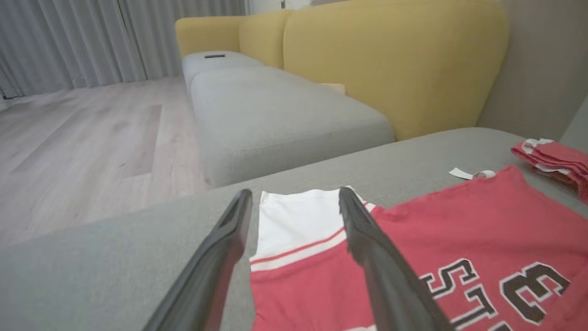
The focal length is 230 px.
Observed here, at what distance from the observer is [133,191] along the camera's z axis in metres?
0.953

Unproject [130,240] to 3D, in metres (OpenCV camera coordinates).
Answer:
(-0.200, 0.080, 0.269)

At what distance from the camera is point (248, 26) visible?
6.585 ft

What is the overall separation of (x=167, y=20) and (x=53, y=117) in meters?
1.852

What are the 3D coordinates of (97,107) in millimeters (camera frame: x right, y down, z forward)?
(-1803, -622, 1985)

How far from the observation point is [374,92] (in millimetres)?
812

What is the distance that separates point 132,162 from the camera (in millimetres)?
1151

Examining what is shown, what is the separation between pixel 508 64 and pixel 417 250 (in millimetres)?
819

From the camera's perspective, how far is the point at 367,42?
2.606ft

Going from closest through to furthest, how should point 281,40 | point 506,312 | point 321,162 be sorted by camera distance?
point 506,312 → point 321,162 → point 281,40

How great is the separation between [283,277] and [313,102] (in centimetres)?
62.6

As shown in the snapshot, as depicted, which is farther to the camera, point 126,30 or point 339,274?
point 126,30

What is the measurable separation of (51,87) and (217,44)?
221.2 centimetres

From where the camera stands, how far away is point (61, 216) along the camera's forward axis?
82.3 cm

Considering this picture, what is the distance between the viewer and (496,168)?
1.225 ft

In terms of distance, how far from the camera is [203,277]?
0.064m

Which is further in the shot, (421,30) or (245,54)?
(245,54)

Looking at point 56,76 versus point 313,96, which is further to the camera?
point 56,76

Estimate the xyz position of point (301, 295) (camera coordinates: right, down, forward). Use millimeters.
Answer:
(7, 108, 200)

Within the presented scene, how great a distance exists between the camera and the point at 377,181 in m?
0.344

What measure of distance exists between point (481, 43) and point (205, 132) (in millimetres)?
836

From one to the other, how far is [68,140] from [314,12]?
1712 mm

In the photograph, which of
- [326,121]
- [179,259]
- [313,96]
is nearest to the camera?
[179,259]
